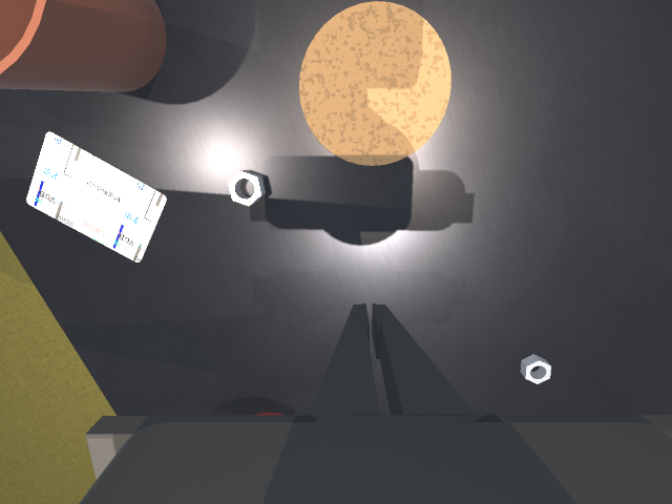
Prompt: depth from camera for the coaster at [375, 83]
Response: The coaster at [375, 83] sits about 8.1 inches away.

Prompt: I need to know which is nearer the camera, the card at [95, 197] or the point at [434, 22].
Response: The point at [434, 22].

Prompt: If I'm looking through this camera, how far away is the point at [205, 190]?
Response: Somewhere near 9.2 inches.

Prompt: Report the point-to-point distance between the coaster at [375, 83] and the nut at [236, 188].
Response: Approximately 4.1 inches.

Prompt: Quick check: how far is the card at [95, 197] from the point at [312, 310]?
Response: 6.5 inches

Prompt: How far back from the lens is the nut at [236, 188]?
Response: Roughly 8.9 inches from the viewpoint.

Prompt: The point at [504, 184] and the point at [64, 37]: which one is nearer to the camera?
Response: Pretty sure it's the point at [64, 37].

Prompt: Give me the depth of the point at [219, 290].
Response: Depth: 9.9 inches.

